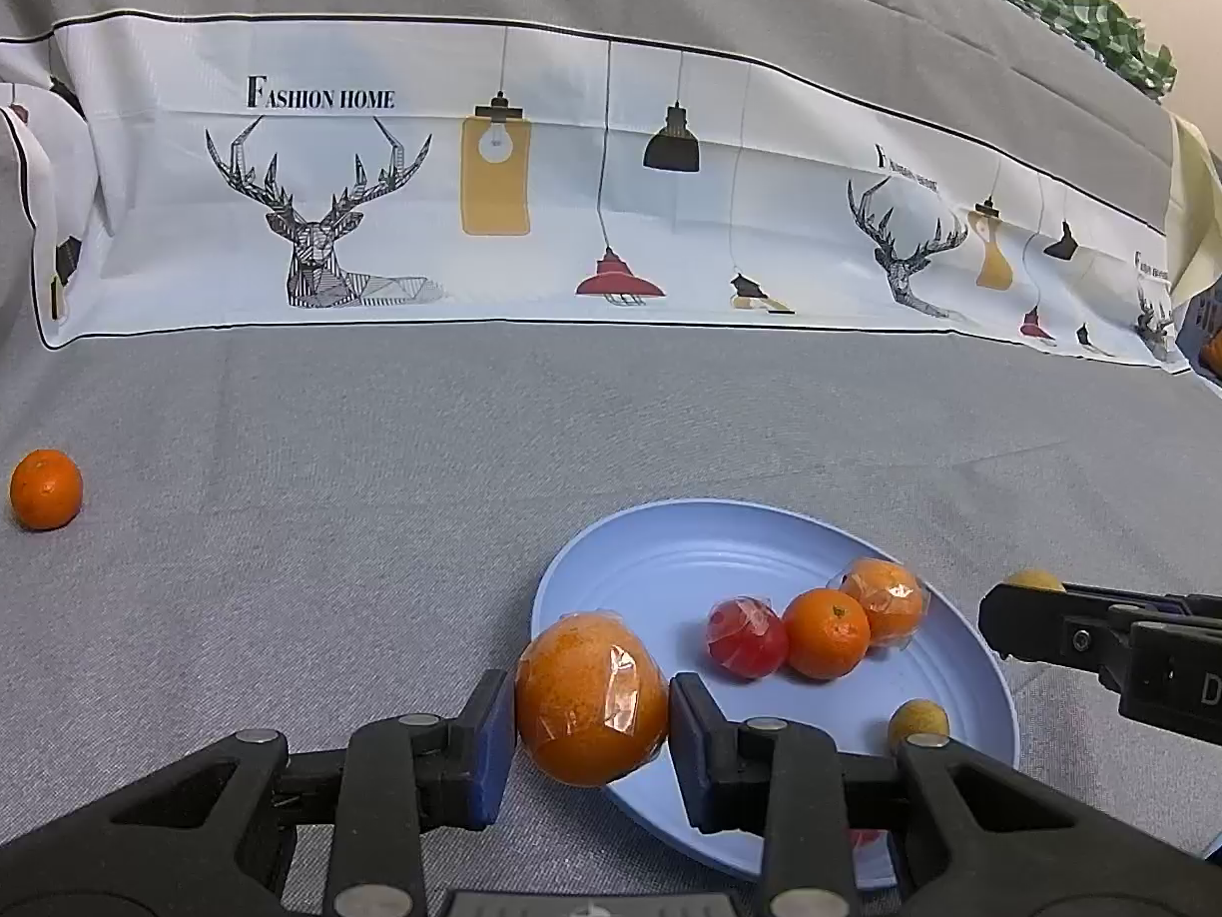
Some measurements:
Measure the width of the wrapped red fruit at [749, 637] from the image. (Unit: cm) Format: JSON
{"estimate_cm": 3.3}
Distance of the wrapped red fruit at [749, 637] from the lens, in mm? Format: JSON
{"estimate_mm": 281}
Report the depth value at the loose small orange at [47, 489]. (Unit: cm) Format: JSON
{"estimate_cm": 26.6}
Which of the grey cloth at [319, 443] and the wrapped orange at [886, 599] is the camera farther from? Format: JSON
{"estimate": "grey cloth"}
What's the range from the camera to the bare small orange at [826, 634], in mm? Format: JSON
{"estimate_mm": 282}
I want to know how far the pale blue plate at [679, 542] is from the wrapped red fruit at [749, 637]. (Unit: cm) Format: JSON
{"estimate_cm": 7.0}
